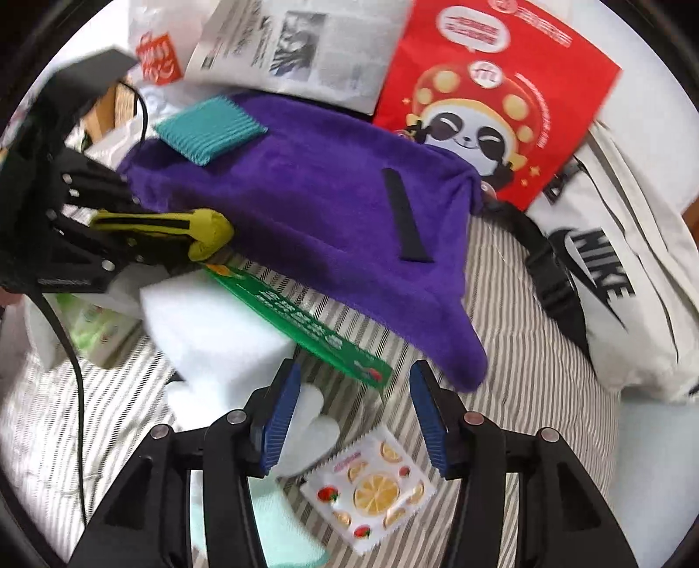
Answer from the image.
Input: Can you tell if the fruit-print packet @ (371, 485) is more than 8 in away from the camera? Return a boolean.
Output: false
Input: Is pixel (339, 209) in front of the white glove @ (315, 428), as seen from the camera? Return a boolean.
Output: false
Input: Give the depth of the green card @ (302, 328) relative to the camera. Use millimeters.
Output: 132
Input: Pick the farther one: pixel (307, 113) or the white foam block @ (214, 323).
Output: pixel (307, 113)
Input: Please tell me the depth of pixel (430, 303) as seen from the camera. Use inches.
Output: 6.3
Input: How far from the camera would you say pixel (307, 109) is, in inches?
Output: 10.8
